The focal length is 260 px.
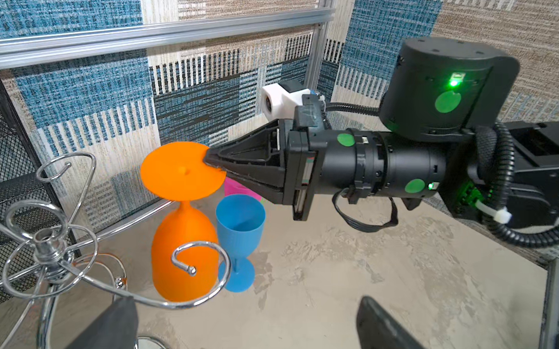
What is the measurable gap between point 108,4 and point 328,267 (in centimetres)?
62.1

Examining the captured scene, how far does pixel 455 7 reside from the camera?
0.627m

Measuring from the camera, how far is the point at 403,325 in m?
0.523

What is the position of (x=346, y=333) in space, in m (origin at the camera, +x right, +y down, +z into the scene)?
(0.112, 0.261, 0.491)

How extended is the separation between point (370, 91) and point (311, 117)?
0.691m

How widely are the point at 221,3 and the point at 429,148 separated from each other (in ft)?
1.698

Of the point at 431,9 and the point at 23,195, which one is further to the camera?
the point at 431,9

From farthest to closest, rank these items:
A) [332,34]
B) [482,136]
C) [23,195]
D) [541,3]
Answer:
1. [332,34]
2. [541,3]
3. [23,195]
4. [482,136]

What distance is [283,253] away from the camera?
1.932 ft

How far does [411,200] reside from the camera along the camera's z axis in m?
0.255

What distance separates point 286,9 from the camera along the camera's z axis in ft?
2.300

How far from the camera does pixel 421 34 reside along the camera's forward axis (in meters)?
0.687

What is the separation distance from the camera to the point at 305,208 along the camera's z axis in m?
0.252

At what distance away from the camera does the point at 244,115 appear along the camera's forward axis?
0.781 m

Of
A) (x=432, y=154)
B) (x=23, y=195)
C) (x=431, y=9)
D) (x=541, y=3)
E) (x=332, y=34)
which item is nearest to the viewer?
(x=432, y=154)

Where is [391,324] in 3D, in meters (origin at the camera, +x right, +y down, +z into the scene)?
(0.033, 0.042, 0.086)

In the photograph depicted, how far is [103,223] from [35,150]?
0.721 ft

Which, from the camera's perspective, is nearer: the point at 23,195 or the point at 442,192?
the point at 442,192

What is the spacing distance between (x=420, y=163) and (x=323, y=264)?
40.5cm

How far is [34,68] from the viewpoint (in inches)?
13.90

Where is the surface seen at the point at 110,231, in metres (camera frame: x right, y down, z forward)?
(-0.382, 0.120, 0.548)

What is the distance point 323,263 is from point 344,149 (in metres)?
0.413

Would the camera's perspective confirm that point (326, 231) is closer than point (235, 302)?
No
